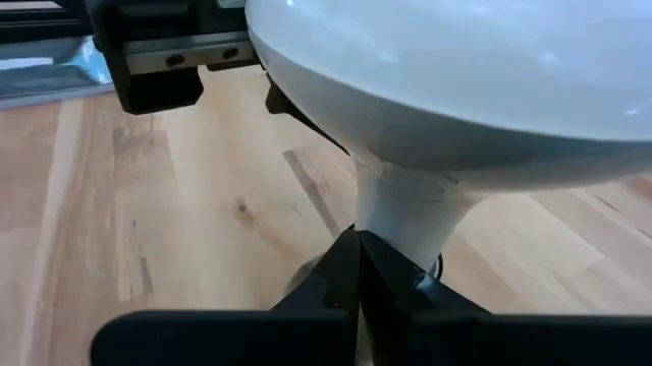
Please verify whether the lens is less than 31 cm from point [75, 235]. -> yep
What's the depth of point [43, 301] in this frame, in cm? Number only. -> 17.9
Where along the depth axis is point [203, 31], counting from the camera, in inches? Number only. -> 4.6
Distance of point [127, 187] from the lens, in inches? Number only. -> 9.7
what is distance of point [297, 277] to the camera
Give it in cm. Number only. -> 20.3
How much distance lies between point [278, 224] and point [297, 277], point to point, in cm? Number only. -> 4.5
